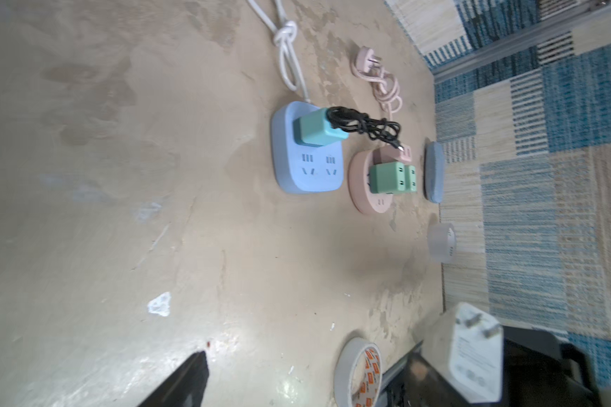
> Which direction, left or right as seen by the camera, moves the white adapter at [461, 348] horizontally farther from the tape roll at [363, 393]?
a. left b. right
b
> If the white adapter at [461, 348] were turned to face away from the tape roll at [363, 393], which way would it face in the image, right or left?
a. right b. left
a
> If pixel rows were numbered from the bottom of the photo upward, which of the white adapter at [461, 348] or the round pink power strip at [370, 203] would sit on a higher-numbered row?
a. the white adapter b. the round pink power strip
b
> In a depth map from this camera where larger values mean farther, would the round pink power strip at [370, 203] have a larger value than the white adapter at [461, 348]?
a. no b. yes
b
